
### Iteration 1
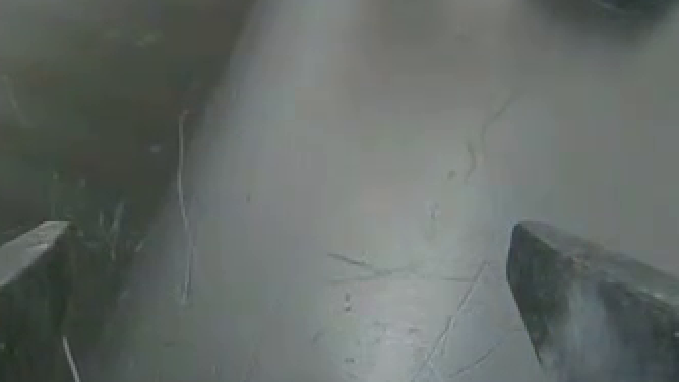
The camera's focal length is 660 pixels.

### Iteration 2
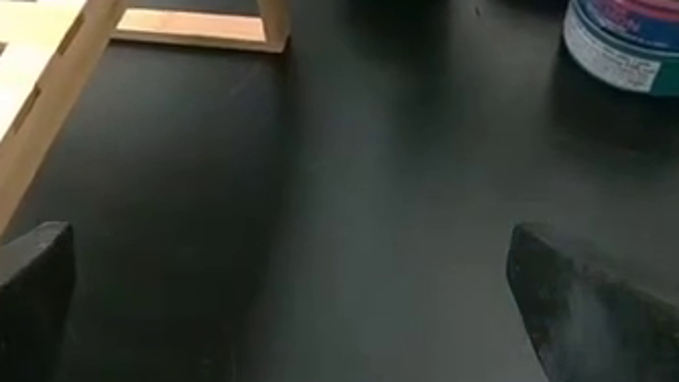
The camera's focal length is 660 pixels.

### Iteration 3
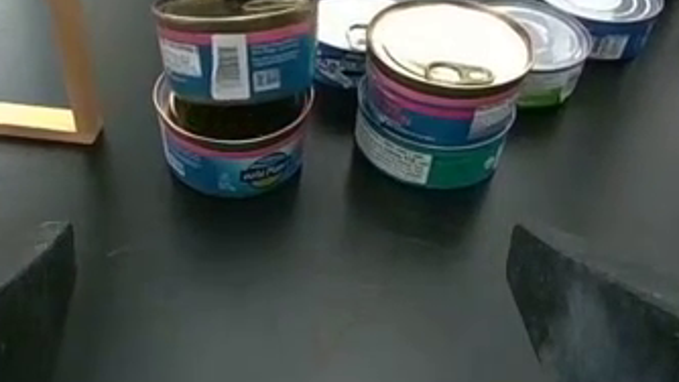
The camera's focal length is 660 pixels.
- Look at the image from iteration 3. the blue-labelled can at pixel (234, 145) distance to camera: 330mm
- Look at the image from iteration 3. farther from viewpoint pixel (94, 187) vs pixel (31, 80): Pixel (31, 80)
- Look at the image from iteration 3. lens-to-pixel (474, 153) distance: 359mm
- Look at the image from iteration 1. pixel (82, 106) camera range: 277mm
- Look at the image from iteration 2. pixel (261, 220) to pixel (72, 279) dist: 226mm
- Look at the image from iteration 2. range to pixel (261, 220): 331mm
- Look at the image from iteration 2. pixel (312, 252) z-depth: 319mm
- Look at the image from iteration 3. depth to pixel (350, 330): 308mm
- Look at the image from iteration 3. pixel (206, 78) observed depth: 309mm
